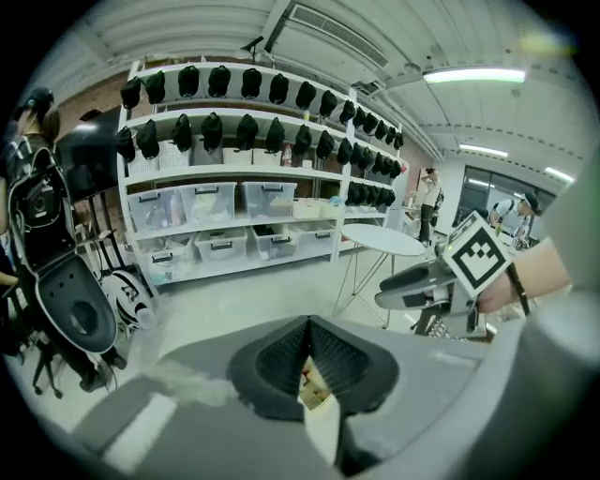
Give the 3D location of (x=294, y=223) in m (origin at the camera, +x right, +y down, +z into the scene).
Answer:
(-0.118, -0.268, 1.507)

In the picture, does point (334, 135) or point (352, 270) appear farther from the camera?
point (352, 270)

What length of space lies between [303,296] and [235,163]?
4.190ft

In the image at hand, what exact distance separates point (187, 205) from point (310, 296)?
1.249 meters

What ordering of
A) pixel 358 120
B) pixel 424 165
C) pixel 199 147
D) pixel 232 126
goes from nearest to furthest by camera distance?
1. pixel 199 147
2. pixel 232 126
3. pixel 358 120
4. pixel 424 165

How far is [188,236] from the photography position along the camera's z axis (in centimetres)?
108.8

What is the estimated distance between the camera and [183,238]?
1.061 meters

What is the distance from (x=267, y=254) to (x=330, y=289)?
2.253 feet

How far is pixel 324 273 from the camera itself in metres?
1.579

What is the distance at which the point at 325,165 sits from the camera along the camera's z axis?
72.95 inches

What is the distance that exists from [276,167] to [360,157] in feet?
3.017

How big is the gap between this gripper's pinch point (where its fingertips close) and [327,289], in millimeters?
1290

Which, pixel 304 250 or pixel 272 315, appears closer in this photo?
pixel 272 315

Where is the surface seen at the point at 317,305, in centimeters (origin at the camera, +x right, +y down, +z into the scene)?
(9.7, 47.9, 115.0)

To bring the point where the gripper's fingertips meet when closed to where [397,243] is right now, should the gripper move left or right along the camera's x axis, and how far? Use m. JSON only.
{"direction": "right", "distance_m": 0.477}

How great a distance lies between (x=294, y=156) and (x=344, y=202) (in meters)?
0.732

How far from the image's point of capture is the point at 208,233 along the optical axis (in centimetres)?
125.0

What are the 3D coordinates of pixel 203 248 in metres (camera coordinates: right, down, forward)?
(-0.828, 0.003, 1.011)

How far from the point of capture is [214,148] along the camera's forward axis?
0.789 meters

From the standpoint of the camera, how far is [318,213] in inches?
51.03

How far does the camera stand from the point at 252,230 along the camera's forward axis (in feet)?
4.216

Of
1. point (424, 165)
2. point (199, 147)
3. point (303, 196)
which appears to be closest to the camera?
point (199, 147)

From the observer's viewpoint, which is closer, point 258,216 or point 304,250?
point 258,216

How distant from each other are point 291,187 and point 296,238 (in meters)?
0.470

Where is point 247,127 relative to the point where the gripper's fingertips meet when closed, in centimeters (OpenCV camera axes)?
(-40.6, -88.4, 65.5)

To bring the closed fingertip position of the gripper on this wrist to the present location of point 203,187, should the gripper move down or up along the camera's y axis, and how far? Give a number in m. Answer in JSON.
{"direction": "up", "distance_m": 0.487}

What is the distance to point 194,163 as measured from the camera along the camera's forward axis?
81.1cm
